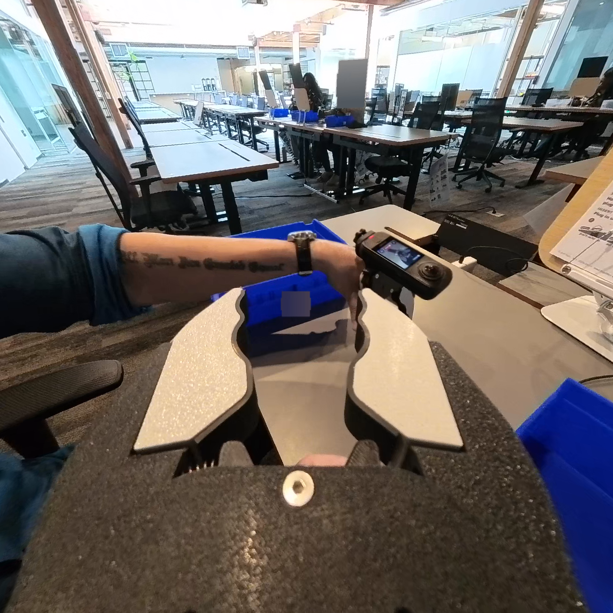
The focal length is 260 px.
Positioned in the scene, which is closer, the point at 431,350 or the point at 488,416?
the point at 488,416

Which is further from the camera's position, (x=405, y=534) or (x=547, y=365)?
(x=547, y=365)

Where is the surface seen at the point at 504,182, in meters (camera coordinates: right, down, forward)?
(2.753, -1.725, 3.568)

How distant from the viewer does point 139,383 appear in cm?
7.5

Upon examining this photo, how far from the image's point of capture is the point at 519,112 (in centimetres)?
472.4

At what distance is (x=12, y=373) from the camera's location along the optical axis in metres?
1.418

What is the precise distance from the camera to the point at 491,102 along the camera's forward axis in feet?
9.872

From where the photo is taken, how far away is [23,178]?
4.618 metres

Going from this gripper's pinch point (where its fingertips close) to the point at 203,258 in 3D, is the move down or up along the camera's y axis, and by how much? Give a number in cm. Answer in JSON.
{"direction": "up", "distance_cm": 6.0}

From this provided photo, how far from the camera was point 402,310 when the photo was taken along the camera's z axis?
41.1cm

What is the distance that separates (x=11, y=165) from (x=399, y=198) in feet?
22.357

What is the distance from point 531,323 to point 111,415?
0.649 meters

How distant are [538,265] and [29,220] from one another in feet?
15.493

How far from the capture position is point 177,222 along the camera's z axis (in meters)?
2.188

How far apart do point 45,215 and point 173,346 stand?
4.645 metres

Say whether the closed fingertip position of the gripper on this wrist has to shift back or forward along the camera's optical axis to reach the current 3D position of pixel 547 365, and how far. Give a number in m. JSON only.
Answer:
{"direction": "forward", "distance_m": 0.280}

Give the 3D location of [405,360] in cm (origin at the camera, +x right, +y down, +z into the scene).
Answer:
(3.2, 1.8, 8.3)

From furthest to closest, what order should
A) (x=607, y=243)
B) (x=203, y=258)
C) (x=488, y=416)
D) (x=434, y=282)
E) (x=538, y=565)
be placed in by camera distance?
(x=607, y=243) → (x=203, y=258) → (x=434, y=282) → (x=488, y=416) → (x=538, y=565)

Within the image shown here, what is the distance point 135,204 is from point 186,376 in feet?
8.345

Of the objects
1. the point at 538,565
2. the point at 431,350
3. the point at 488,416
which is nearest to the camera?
the point at 538,565

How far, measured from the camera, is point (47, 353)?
151.8cm

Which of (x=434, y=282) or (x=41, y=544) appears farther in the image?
(x=434, y=282)

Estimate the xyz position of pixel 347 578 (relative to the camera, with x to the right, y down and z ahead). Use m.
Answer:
(0.006, 0.042, 0.040)

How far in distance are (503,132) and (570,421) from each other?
5.852m

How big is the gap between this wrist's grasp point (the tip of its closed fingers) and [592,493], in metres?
0.418

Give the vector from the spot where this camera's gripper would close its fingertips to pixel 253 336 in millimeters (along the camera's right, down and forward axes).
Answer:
(-98, 65, 347)

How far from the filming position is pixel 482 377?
0.409 meters
